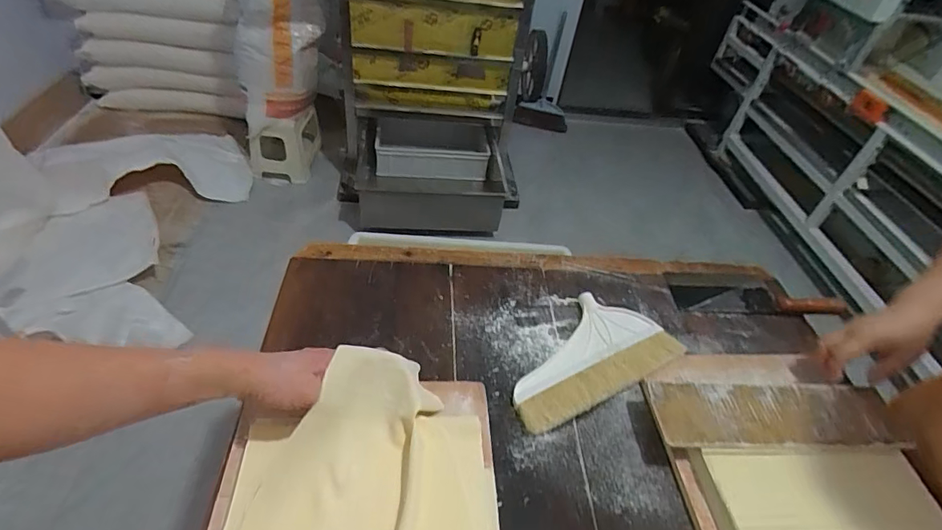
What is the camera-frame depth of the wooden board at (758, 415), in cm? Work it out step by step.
Opposite edges: (651, 412), (887, 417)
True size parallel to the image plane ≈ 30.8 cm
Size in pixels = √((887 - 651)² + (417 - 412)²) = 236 px
Focal length ≈ 480 px
Distance = focal length × true size / size in pixels = 480 × 30.8 / 236 = 62.6 cm
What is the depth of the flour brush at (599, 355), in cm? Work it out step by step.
Opposite edges: (515, 410), (660, 325)
True size parallel to the image plane ≈ 24.6 cm
Size in pixels = √((660 - 515)² + (410 - 325)²) = 168 px
Distance = focal length × true size / size in pixels = 480 × 24.6 / 168 = 70.3 cm
